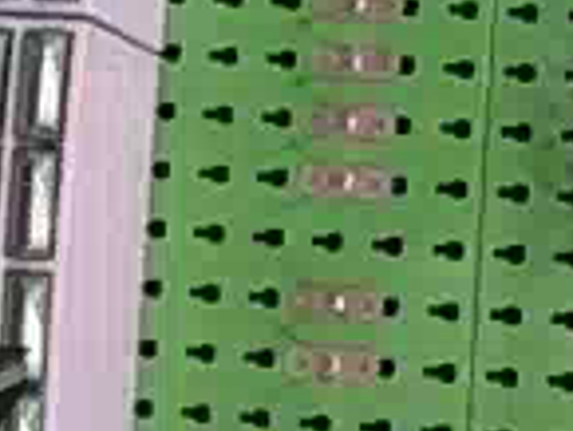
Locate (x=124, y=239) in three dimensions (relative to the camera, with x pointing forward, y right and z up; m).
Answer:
(0.690, -0.123, -0.017)

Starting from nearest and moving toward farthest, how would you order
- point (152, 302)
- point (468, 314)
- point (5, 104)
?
point (5, 104) < point (468, 314) < point (152, 302)

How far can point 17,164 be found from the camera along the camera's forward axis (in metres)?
0.59

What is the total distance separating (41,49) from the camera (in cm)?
58.5

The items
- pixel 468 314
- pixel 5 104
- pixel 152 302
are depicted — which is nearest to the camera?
pixel 5 104

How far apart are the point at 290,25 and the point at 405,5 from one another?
3.85 inches

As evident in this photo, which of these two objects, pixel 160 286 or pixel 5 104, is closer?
pixel 5 104

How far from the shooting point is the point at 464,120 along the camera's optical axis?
68.7cm

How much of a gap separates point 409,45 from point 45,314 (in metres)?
0.35

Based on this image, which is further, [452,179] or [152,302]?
[152,302]

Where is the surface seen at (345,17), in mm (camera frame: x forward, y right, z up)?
(705, 51, 166)

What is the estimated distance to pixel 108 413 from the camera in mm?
693

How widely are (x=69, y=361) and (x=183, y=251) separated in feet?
0.49

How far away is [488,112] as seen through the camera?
2.240 ft

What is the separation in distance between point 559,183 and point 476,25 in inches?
5.78

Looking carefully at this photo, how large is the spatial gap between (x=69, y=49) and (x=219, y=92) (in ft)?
0.55

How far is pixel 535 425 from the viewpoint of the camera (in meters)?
0.68

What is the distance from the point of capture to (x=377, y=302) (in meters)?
0.70

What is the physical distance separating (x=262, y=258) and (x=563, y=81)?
11.31 inches

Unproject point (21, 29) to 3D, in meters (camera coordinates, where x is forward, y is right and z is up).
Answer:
(0.592, -0.175, 0.126)

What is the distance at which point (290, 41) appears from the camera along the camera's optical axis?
714mm

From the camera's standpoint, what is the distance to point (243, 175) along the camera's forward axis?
0.72 m

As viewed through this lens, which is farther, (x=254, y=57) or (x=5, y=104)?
(x=254, y=57)
